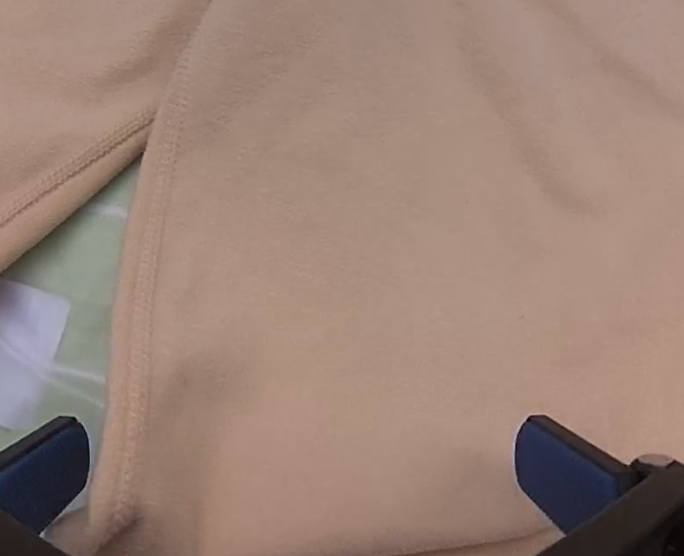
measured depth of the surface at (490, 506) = 17.0 centimetres
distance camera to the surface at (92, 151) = 17.3 centimetres
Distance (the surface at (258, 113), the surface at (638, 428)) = 15.0 centimetres
